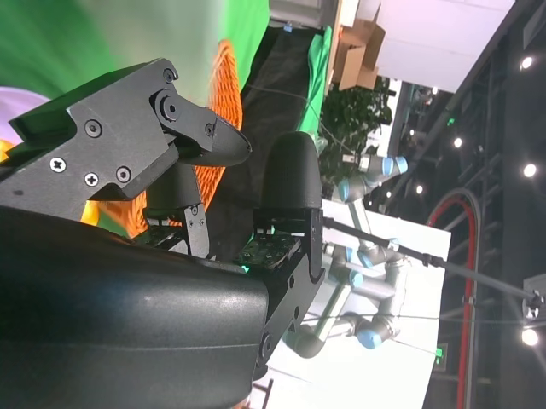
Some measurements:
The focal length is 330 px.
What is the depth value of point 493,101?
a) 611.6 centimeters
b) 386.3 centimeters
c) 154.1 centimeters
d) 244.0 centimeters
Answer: b) 386.3 centimeters
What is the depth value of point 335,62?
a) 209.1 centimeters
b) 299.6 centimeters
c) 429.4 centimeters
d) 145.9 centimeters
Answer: a) 209.1 centimeters
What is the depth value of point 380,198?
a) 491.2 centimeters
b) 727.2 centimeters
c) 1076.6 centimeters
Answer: a) 491.2 centimeters
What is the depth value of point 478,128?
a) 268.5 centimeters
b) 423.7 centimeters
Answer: b) 423.7 centimeters
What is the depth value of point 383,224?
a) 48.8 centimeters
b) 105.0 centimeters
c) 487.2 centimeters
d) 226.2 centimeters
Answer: d) 226.2 centimeters
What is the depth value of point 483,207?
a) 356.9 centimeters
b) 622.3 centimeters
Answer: a) 356.9 centimeters
